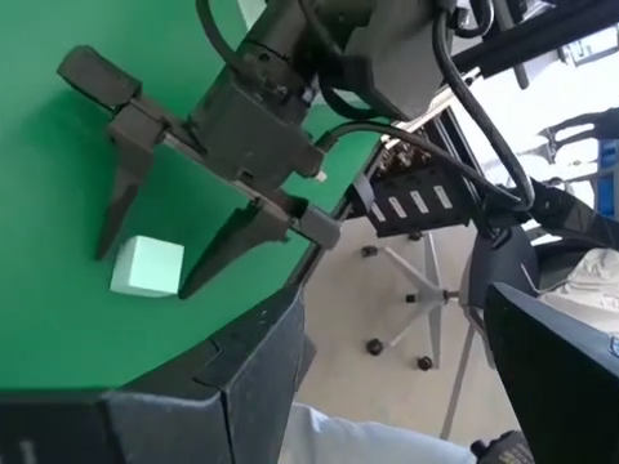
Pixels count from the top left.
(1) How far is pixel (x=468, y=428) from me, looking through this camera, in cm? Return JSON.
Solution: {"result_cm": 210.5}
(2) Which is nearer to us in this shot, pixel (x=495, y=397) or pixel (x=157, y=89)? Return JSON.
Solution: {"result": "pixel (x=157, y=89)"}
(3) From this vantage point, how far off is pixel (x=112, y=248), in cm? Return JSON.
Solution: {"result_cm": 27.0}
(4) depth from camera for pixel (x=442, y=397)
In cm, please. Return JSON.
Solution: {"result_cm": 198.4}
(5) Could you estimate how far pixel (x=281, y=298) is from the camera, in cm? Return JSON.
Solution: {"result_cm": 9.7}
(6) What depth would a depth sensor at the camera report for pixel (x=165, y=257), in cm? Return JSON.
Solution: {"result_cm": 26.2}
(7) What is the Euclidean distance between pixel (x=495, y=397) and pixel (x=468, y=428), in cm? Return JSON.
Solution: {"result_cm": 39.7}
